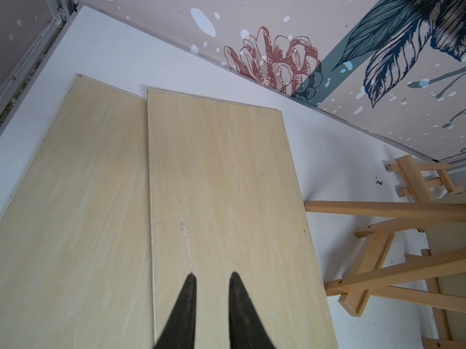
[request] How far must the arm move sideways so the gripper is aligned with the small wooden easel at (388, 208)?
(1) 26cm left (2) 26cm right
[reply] (2) 26cm right
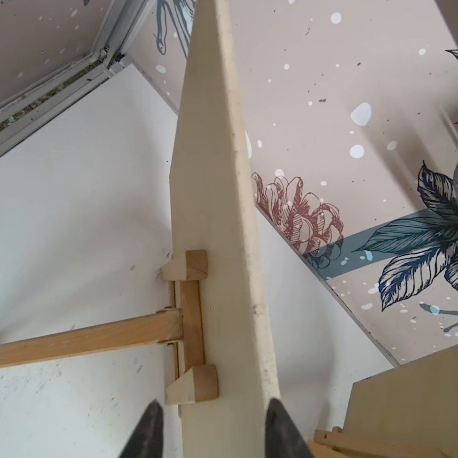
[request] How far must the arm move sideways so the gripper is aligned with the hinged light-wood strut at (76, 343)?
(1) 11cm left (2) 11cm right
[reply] (1) 11cm left
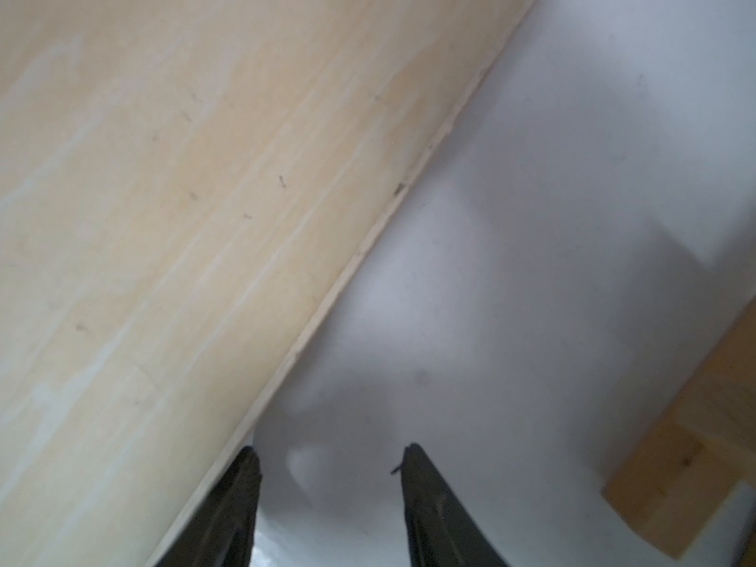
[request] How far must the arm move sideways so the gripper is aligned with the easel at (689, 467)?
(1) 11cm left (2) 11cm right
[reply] (2) 11cm right
